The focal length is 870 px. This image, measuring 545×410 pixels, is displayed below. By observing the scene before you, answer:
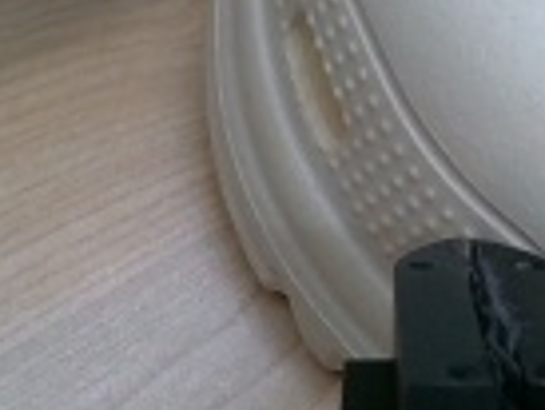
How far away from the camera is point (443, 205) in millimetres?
101

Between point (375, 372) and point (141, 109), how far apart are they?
0.251 ft

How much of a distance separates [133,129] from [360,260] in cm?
5.5

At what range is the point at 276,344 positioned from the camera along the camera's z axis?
0.453 feet

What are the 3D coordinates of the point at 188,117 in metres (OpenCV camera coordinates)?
(-0.014, -0.015, 0.154)

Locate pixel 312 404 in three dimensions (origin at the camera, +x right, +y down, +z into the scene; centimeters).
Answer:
(0.6, 3.1, 13.4)

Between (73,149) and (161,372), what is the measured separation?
0.040 metres

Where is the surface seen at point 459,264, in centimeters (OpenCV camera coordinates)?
(2.3, 0.7, 10.4)

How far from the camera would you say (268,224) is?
134mm

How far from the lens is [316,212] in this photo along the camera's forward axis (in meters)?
0.117

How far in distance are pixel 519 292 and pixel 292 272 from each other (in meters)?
0.045

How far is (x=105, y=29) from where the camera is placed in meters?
0.160

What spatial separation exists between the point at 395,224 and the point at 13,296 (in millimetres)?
62

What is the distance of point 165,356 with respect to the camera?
0.135 metres

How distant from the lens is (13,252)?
13.9cm

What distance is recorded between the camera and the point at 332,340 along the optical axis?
0.428 feet

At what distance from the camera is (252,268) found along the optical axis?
0.142m
